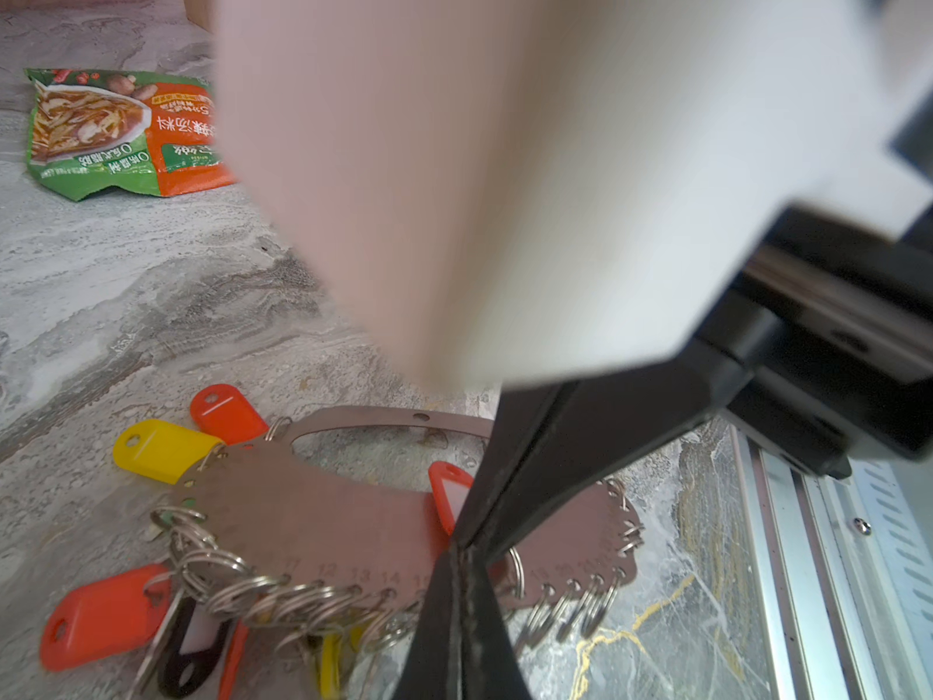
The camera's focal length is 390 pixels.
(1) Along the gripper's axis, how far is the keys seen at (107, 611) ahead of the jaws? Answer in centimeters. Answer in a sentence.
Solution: The along-axis distance from the fingertips to the keys seen at (107, 611) works out to 1.5 cm.
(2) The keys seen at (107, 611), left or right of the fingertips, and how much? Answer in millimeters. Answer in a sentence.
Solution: The off-center distance of the keys seen at (107, 611) from the gripper centerline is 110 mm to the left.
